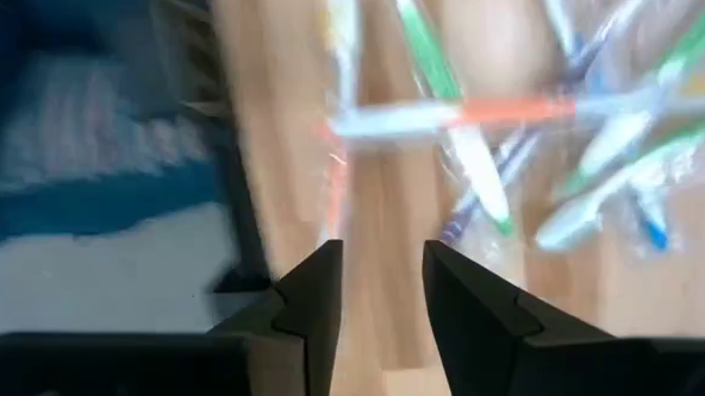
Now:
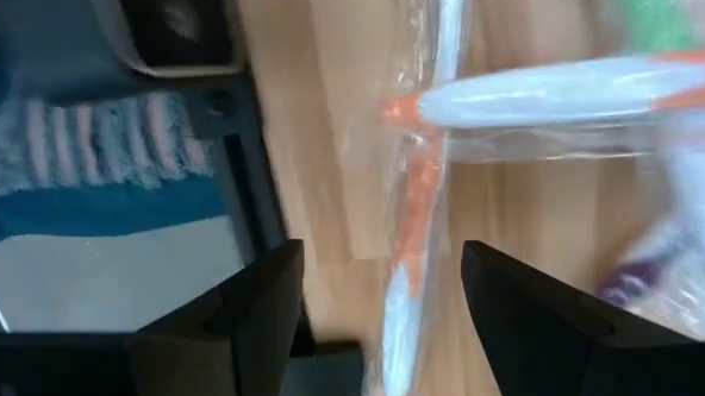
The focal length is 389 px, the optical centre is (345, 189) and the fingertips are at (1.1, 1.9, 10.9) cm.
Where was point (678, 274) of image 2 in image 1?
[474, 219]
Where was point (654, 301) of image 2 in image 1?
[467, 237]
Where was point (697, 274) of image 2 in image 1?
[482, 219]
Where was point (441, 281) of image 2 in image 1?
[353, 233]
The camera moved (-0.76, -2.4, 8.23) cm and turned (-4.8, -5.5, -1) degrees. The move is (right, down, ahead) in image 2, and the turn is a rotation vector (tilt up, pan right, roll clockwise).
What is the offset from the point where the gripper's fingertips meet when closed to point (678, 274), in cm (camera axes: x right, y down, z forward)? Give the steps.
Same point in image 1: (474, 219)
Lens distortion: small
Without the rotation = (474, 219) rotated by (4.8, 5.5, 1) degrees = (516, 189)
Disparity in x = 516 − 678 = -162 px
Pixels from centre = 516 − 345 = 171 px
Depth = (focal length × move right − pixels from centre × move ahead) / disparity = (389 × (-0.76) − 171 × 8.23) / (-162) = (-295.64 − 1407.33) / (-162) = -1702.97 / (-162) = 10.5 cm
Right of the camera = (x − centre x) × depth / focal length = (678 − 345) × 10.5 / 389 = 9.0 cm
Down from the camera = (y − centre y) × depth / focal length = (274 − 189) × 10.5 / 389 = 2.3 cm
From the fingertips = (right, down, depth) − fingertips = (9.0, 2.3, 10.5) − (1.1, 1.9, 10.9) = (7.9, 0.4, -0.4) cm
Between the fingers? no
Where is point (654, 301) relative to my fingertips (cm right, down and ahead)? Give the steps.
Same point in image 1: (467, 237)
Lens distortion: small
Without the rotation = (467, 237) rotated by (4.8, 5.5, 1) degrees = (508, 208)
Disparity in x = 508 − 654 = -146 px
Pixels from centre = 508 − 345 = 163 px
Depth = (focal length × move right − pixels from centre × move ahead) / disparity = (389 × (-0.76) − 163 × 8.23) / (-146) = (-295.64 − 1341.49) / (-146) = -1637.13 / (-146) = 11.2 cm
Right of the camera = (x − centre x) × depth / focal length = (654 − 345) × 11.2 / 389 = 8.9 cm
Down from the camera = (y − centre y) × depth / focal length = (301 − 189) × 11.2 / 389 = 3.2 cm
From the fingertips = (right, down, depth) − fingertips = (8.9, 3.2, 11.2) − (1.1, 1.9, 10.9) = (7.8, 1.3, 0.3) cm
Between the fingers? no
